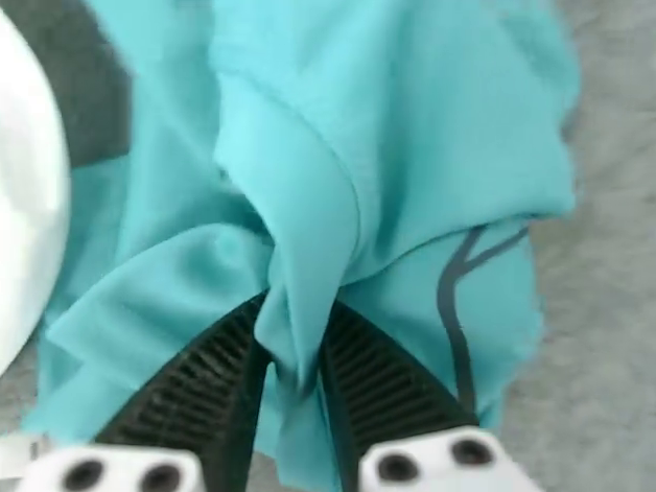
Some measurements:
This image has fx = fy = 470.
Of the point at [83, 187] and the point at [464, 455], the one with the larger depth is the point at [83, 187].
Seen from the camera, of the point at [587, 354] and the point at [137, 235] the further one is the point at [587, 354].
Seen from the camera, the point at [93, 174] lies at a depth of 5.7 in.
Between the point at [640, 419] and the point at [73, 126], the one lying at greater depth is the point at [640, 419].
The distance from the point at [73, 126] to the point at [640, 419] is 8.7 in.
